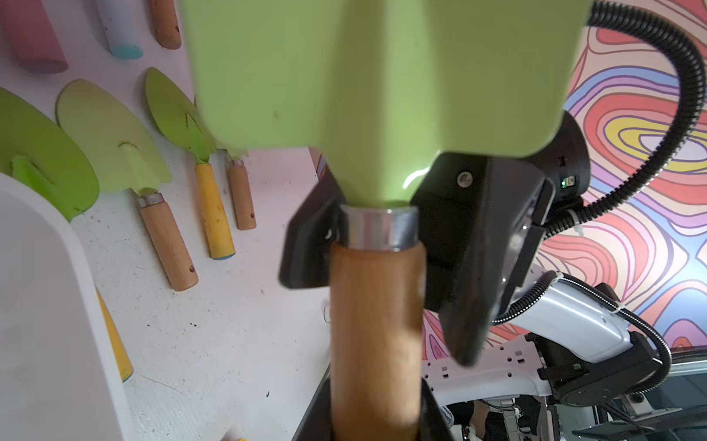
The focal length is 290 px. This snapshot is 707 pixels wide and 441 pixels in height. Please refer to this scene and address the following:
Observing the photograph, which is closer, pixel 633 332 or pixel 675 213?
pixel 633 332

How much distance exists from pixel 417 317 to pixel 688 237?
817 mm

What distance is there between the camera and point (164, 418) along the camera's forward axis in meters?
0.247

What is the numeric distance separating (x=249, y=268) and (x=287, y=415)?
18.9cm

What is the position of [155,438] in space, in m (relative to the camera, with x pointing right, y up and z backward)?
(-0.159, -0.165, -0.238)

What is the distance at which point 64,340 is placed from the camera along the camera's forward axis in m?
0.165

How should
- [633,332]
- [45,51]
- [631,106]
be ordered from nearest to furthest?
[45,51] < [633,332] < [631,106]

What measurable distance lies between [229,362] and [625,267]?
764 mm

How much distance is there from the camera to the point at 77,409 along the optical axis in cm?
16.6

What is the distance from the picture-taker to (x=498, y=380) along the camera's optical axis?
0.378 meters

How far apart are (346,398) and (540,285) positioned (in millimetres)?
279

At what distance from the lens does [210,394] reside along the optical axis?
0.290m

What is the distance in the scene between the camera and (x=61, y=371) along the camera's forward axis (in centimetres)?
16.7

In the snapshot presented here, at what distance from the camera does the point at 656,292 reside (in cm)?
57.6

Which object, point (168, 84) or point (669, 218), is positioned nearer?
point (168, 84)

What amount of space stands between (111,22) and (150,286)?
232mm

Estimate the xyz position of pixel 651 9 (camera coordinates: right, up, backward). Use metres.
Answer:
(0.533, 0.353, -0.501)

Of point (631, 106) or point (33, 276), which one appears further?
point (631, 106)

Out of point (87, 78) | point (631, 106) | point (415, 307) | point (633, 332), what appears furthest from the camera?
point (631, 106)

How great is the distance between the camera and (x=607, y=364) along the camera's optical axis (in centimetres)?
30.3

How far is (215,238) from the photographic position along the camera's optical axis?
12.97 inches

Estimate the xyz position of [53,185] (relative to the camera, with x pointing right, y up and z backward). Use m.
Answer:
(-0.196, 0.021, -0.204)

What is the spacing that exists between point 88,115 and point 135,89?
64mm
